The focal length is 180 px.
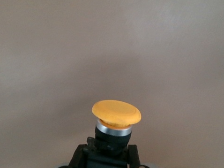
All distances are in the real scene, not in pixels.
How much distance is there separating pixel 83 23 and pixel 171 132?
307 mm

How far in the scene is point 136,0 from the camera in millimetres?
359

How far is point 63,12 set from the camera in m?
0.38

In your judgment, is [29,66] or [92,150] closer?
[92,150]

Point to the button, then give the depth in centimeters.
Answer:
[116,114], 14.2 centimeters

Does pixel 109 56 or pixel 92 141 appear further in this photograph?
pixel 109 56

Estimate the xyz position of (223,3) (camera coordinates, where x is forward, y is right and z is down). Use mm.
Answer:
(345, 218, -157)

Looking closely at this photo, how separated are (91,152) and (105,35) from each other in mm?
279

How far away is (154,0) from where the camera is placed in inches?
13.99

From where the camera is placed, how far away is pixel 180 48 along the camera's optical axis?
1.214 feet

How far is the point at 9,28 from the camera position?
0.39 metres

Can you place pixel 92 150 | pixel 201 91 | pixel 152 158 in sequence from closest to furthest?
pixel 92 150 → pixel 201 91 → pixel 152 158

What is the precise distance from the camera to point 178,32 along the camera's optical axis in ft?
1.20

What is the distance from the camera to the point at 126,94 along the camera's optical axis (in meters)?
0.40

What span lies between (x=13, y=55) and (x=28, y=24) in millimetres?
77

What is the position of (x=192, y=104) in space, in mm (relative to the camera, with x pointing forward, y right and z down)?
(393, 179, 45)

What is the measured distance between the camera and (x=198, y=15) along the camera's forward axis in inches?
13.93

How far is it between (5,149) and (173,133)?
41.6 cm
